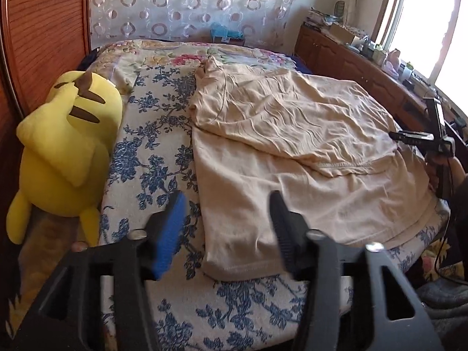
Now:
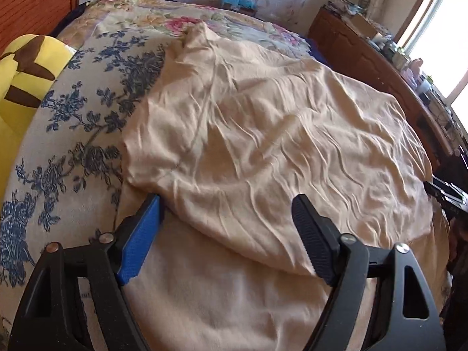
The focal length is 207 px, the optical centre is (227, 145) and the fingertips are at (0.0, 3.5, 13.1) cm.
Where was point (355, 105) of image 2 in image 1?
[316, 90]
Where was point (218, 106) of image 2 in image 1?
[230, 93]
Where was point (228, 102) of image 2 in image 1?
[234, 92]
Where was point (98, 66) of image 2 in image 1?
[157, 84]
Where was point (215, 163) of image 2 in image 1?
[233, 115]
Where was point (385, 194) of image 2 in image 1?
[342, 132]
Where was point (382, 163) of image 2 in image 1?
[339, 118]
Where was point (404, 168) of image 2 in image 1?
[363, 123]
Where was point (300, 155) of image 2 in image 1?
[275, 111]
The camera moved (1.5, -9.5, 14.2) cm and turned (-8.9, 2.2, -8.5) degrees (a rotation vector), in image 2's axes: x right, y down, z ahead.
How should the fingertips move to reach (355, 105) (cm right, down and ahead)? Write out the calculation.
Same point in image 1: (316, 90)
Lens distortion: large, but it has little effect on this depth
With the camera's turn undone = (316, 90) rotated by (8.9, -2.2, 8.5) degrees = (321, 69)
Disparity in y = 69 − 105 = -36 px
Pixels from centre = 69 − 145 = -76 px
Depth = (focal length × move down − pixels from centre × move ahead) ÷ disparity = (207 × (-9.5) − (-76) × 14.2) ÷ (-36) = (-1966.5 − (-1079.2)) ÷ (-36) = -887.3 ÷ (-36) = 24.6 cm
Right of the camera ≈ 17.9 cm
Down from the camera ≈ -5.6 cm
From the fingertips = (right, down, depth) − fingertips = (17.9, -5.6, 24.6) − (0.0, 3.5, 13.1) = (17.9, -9.1, 11.5) cm
Between the fingers? no
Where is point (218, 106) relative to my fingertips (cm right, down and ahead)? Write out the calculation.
Same point in image 1: (230, 93)
Lens distortion: small
With the camera's turn undone = (230, 93) rotated by (8.9, -2.2, 8.5) degrees = (233, 58)
Disparity in y = 58 − 106 = -48 px
Pixels from centre = 58 − 145 = -87 px
Depth = (focal length × move down − pixels from centre × move ahead) ÷ disparity = (207 × (-9.5) − (-87) × 14.2) ÷ (-48) = (-1966.5 − (-1235.4)) ÷ (-48) = -731.1 ÷ (-48) = 15.2 cm
Right of the camera = (x − centre x) × depth ÷ focal length = (218 − 227) × 15.2 ÷ 207 = -0.7 cm
Down from the camera = (y − centre y) × depth ÷ focal length = (106 − 145) × 15.2 ÷ 207 = -2.9 cm
From the fingertips = (right, down, depth) − fingertips = (-0.7, -2.9, 15.2) − (0.0, 3.5, 13.1) = (-0.7, -6.4, 2.1) cm
Between the fingers? no
